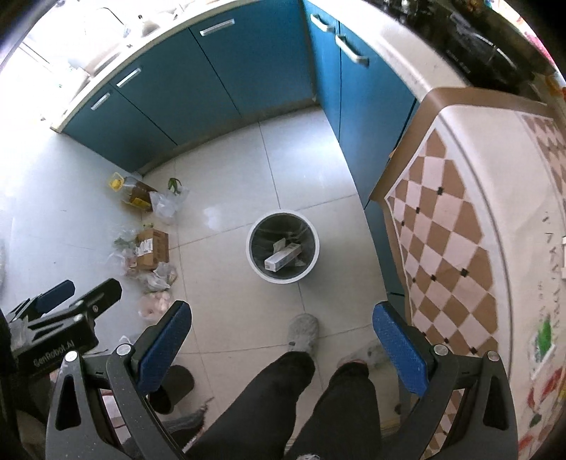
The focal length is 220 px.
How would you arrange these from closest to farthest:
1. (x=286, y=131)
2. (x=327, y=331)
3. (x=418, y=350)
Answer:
(x=418, y=350), (x=327, y=331), (x=286, y=131)

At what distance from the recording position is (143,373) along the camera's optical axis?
0.059 m

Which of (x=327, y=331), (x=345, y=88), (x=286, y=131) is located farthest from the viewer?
(x=286, y=131)

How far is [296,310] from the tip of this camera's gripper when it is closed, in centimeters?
80.2

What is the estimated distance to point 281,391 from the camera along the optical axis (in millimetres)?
468

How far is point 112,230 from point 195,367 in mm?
841

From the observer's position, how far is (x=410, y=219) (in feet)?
1.109

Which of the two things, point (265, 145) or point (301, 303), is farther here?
point (265, 145)

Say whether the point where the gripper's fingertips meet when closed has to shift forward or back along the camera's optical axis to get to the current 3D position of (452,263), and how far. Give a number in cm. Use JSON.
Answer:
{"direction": "forward", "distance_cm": 10.3}

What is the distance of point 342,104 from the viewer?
0.602 meters

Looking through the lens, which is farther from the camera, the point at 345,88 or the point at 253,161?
the point at 253,161

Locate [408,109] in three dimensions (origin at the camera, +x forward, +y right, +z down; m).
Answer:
(0.257, 0.203, -0.207)

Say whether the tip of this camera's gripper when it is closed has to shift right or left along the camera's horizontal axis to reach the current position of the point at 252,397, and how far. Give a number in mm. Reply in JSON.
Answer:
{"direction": "left", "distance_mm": 69}

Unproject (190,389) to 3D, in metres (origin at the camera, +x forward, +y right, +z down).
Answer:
(0.894, -0.483, 0.804)

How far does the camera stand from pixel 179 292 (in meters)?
1.020

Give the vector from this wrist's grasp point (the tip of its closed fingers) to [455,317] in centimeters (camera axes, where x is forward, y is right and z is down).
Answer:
(10.0, 25.5, 7.8)

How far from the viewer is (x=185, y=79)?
2.109ft

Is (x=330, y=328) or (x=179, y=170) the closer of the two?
(x=330, y=328)

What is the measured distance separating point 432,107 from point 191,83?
2.892 ft

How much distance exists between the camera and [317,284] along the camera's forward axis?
2.902 feet

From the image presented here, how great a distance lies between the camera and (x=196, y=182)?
110.9 cm

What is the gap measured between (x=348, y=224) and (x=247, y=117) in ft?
2.456

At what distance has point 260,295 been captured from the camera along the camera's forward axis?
3.043ft

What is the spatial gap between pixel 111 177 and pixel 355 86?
1175 mm

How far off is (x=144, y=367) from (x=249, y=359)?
969 mm

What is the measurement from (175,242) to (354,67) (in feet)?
3.605

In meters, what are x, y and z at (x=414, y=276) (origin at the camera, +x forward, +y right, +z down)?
(0.359, 0.256, 0.071)
